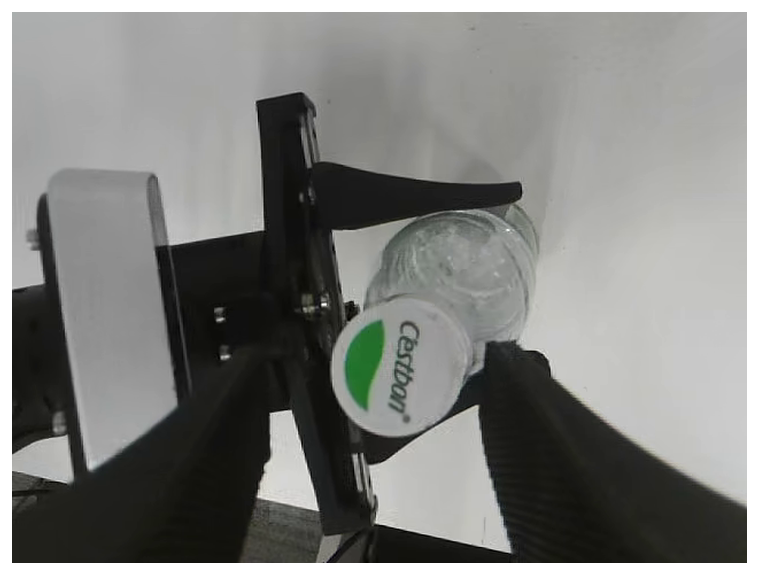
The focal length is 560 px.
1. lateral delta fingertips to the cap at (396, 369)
0.005 m to the right.
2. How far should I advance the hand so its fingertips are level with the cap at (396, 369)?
0.014 m.
